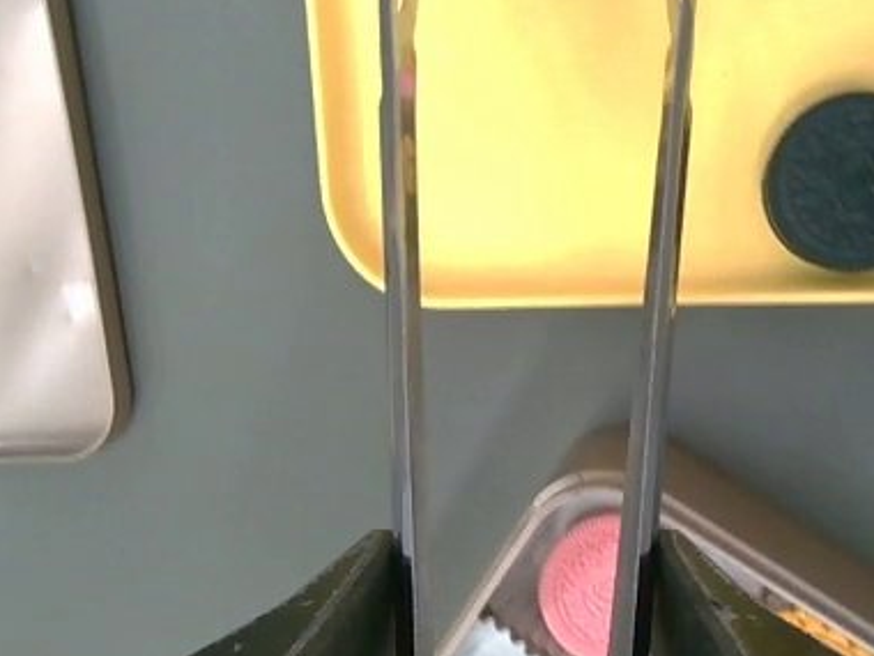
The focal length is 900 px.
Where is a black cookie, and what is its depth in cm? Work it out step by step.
Pixel: (856, 171)
Endpoints: (855, 93), (855, 270)
Apparent size = 270 − 93 = 177 px
Real size ≈ 4.5 cm
Depth = focal length × real size ÷ apparent size = 900 × 4.5 ÷ 177 = 22.9 cm
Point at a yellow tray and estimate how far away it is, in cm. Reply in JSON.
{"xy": [539, 10], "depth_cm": 24.7}
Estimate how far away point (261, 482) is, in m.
0.300
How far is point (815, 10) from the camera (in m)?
0.235
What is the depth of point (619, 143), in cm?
25.2
